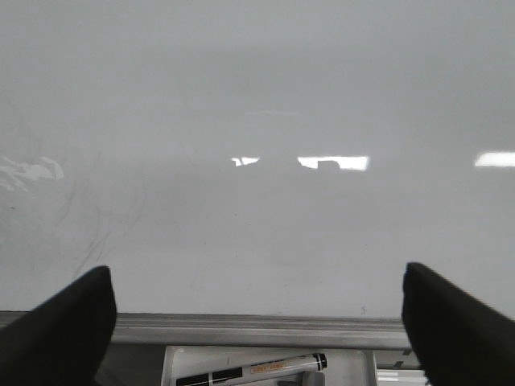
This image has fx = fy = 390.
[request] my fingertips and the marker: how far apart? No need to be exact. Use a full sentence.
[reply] The distance from the fingertips to the marker is 296mm.
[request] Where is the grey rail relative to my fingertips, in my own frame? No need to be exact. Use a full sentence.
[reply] In gripper coordinates, the offset from the fingertips to the grey rail is 1mm to the left, 104mm down and 105mm forward.
